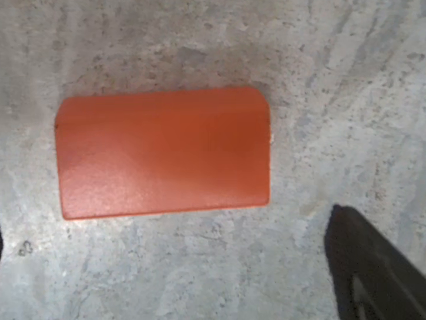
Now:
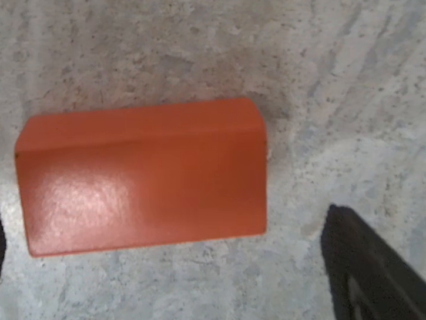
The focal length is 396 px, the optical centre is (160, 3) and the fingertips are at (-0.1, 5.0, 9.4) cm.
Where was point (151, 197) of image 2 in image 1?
[168, 171]
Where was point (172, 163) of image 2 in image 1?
[187, 142]
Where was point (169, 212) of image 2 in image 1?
[183, 184]
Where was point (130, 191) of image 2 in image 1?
[150, 165]
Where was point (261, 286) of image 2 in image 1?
[263, 263]
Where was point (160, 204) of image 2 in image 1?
[176, 177]
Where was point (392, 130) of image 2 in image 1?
[380, 119]
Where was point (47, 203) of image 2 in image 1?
[78, 173]
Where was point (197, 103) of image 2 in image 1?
[209, 90]
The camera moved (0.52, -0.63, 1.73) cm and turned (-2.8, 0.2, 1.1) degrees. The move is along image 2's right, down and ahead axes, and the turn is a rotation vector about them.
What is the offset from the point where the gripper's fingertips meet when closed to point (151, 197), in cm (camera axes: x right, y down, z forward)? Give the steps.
In image 1: (168, 171)
Lens distortion: small
Without the rotation = (168, 171) rotated by (2.8, -0.2, -1.1) degrees = (169, 148)
Shift in y = 148 - 197 = -49 px
Pixels from centre = 148 - 3 = 145 px
Depth = (focal length × move down - pixels from centre × move ahead) / shift = (396 × (-0.63) - 145 × 1.73) / (-49) = (-249.48 - 250.85) / (-49) = -500.33 / (-49) = 10.2 cm
Right of the camera ≈ -0.2 cm
Down from the camera ≈ 4.6 cm
Offset = (right, down, depth) - fingertips = (-0.2, 4.6, 10.2) - (-0.1, 5.0, 9.4) = (-0.1, -0.4, 0.8) cm
Would the fingertips close on that exact spot? maybe
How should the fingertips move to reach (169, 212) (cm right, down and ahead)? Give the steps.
In image 1: (183, 184)
Lens distortion: small
Without the rotation = (183, 184) rotated by (2.8, -0.2, -1.1) degrees = (184, 161)
Shift in y = 161 - 212 = -51 px
Pixels from centre = 161 - 3 = 158 px
Depth = (focal length × move down - pixels from centre × move ahead) / shift = (396 × (-0.63) - 158 × 1.73) / (-51) = (-249.48 - 273.34) / (-51) = -522.82 / (-51) = 10.3 cm
Right of the camera ≈ 0.3 cm
Down from the camera ≈ 5.0 cm
Offset = (right, down, depth) - fingertips = (0.3, 5.0, 10.3) - (-0.1, 5.0, 9.4) = (0.4, 0.0, 0.9) cm
Would the fingertips close on that exact spot? maybe
